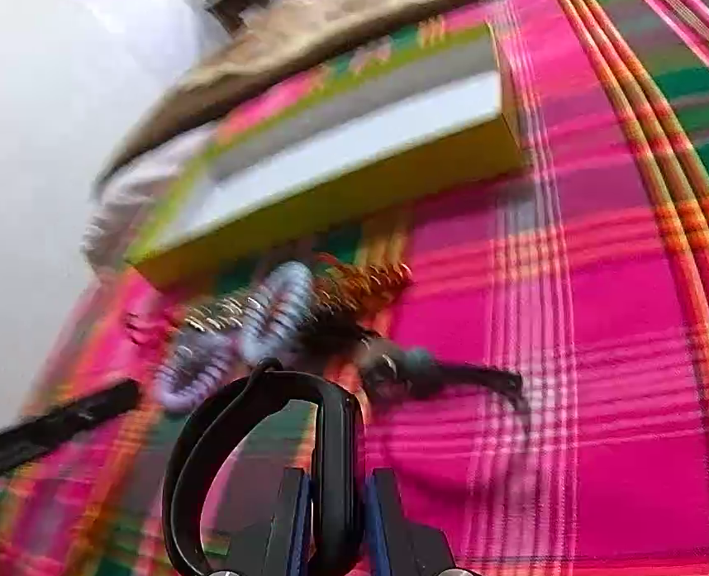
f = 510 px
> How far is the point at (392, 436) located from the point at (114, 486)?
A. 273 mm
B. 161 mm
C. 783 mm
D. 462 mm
B
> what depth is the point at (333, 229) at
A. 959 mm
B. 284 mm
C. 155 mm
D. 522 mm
B
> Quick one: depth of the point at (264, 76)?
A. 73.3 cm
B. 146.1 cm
A
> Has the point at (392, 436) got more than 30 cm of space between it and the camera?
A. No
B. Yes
A
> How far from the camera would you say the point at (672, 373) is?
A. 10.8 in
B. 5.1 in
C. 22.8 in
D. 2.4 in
B
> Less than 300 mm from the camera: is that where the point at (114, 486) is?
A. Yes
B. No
A
